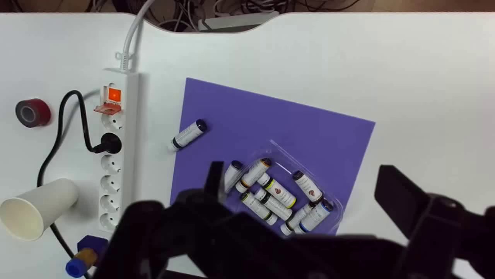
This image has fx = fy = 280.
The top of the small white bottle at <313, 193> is 3.1 cm above the work surface.
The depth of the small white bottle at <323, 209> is 47.0 cm.
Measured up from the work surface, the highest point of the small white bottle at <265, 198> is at 3.0 cm.
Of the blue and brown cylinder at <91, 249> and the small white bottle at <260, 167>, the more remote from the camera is the blue and brown cylinder.
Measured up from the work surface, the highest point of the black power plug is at 5.9 cm.
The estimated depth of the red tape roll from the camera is 51.8 cm.
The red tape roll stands 2.7 cm high.
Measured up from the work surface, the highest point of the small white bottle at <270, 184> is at 2.9 cm.
